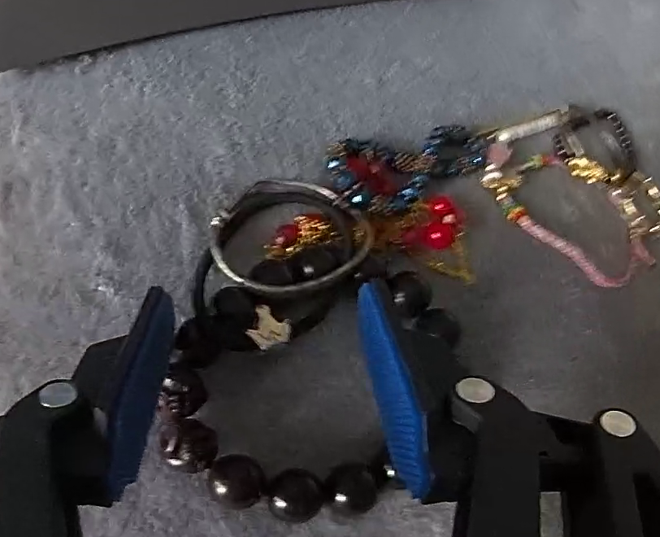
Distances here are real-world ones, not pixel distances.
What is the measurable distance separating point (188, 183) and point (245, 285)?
0.042 metres

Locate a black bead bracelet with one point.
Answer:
(269, 483)

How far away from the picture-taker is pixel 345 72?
0.647ft

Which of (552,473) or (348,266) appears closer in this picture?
(552,473)

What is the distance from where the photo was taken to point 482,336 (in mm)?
158

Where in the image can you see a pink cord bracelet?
(606,264)

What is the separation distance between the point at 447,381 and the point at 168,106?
134 millimetres

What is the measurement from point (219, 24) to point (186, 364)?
0.144 metres

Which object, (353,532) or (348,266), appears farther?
(348,266)

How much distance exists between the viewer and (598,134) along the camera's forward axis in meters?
0.232

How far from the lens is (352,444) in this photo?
134 mm

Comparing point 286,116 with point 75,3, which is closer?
point 75,3

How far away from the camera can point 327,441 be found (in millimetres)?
133

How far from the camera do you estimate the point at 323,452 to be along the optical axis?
0.131m

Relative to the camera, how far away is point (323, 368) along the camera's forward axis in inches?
5.56

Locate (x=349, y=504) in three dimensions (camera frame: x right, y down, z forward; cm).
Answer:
(0.6, 6.1, 11.8)

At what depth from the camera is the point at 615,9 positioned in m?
0.333

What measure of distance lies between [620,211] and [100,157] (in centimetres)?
22.1

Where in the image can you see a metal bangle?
(289, 239)

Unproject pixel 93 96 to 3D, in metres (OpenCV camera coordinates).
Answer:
(-0.085, -0.060, 0.158)
